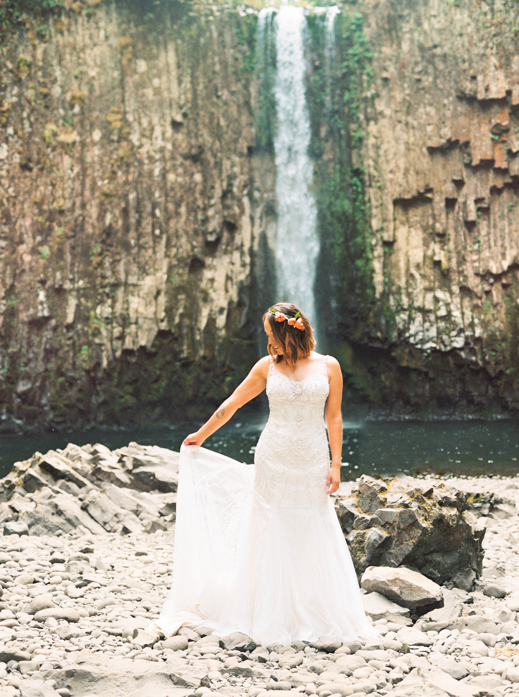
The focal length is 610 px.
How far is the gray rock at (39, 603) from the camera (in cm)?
397.3
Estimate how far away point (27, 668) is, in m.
3.02
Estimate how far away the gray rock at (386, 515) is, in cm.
471.9
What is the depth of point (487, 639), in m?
3.55
